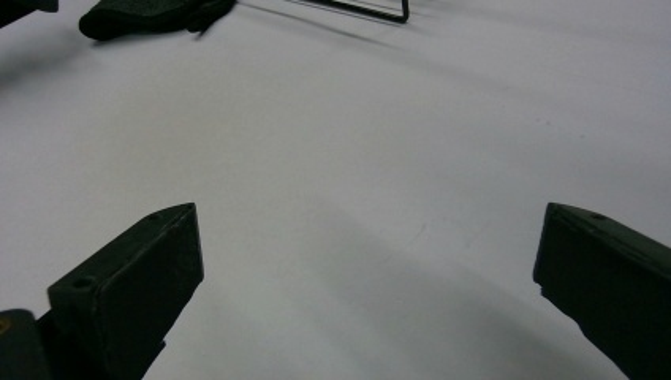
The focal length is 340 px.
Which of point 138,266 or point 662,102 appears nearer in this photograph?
point 138,266

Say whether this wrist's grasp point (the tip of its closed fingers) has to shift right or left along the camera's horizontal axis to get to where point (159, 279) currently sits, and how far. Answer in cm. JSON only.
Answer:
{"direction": "left", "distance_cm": 4.5}

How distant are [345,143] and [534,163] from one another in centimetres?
9.0

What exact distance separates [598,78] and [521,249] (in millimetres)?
107

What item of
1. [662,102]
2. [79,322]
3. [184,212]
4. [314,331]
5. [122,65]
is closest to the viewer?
[79,322]

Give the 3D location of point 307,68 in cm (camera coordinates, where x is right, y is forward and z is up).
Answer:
(-1.8, 23.4, 8.3)

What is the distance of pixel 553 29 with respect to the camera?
200 mm

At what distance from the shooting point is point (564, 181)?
0.14m

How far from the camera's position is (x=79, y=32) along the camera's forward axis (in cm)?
37.9

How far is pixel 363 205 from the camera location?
0.16 metres

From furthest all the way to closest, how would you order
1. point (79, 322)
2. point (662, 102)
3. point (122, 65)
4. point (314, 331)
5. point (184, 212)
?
point (122, 65) > point (662, 102) > point (314, 331) > point (184, 212) > point (79, 322)

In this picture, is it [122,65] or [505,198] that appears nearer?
[505,198]

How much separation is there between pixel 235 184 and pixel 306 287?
7.5 cm

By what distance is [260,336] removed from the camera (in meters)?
0.13

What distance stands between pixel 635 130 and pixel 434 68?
0.333ft

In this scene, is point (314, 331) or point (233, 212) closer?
point (314, 331)

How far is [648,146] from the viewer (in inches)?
5.62

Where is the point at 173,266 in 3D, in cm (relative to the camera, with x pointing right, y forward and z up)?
(-3.6, 7.6, -1.7)

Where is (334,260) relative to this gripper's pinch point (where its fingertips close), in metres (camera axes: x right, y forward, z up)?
(-0.009, 0.033, -0.021)

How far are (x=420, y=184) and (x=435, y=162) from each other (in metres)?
0.01

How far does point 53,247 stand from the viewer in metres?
0.19

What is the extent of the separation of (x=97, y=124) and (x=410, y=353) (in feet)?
0.88

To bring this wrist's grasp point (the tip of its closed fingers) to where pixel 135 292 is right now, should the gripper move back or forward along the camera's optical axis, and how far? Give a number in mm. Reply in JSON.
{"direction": "back", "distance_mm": 48}

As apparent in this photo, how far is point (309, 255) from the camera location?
0.492ft

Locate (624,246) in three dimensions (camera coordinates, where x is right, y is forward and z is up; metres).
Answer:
(0.057, 0.067, -0.011)

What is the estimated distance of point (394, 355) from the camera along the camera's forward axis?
0.12 m

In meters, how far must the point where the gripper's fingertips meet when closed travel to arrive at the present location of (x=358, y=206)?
0.05
